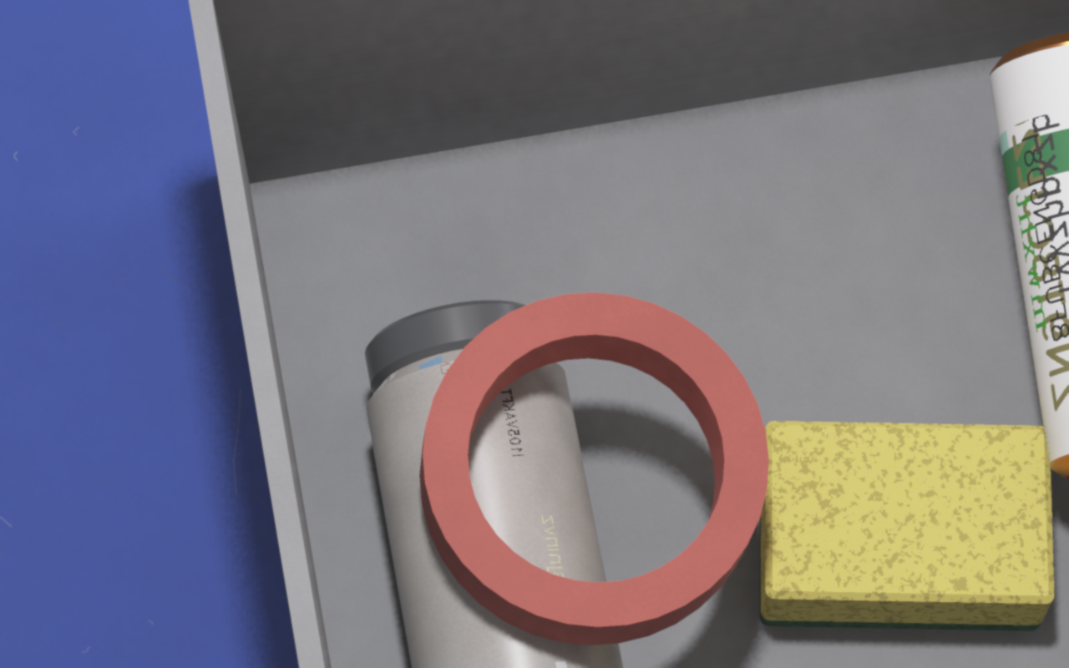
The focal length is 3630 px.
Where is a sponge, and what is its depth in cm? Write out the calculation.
Position in the image: (906, 526)
Opposite edges: (759, 523), (1051, 528)
Apparent size = √((1051 − 759)² + (528 − 523)²) = 292 px
Physical size ≈ 9.0 cm
Distance = focal length × physical size ÷ apparent size = 3630 × 9.0 ÷ 292 = 111.9 cm
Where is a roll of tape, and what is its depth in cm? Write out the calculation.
Position in the image: (642, 349)
Opposite edges: (517, 627), (666, 309)
Apparent size = √((666 − 517)² + (627 − 309)²) = 351 px
Physical size ≈ 10.5 cm
Distance = focal length × physical size ÷ apparent size = 3630 × 10.5 ÷ 351 = 108.6 cm
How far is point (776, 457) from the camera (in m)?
1.124
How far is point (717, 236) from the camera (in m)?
1.186
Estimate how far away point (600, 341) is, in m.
1.087
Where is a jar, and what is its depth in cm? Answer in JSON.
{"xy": [506, 483], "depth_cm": 109.2}
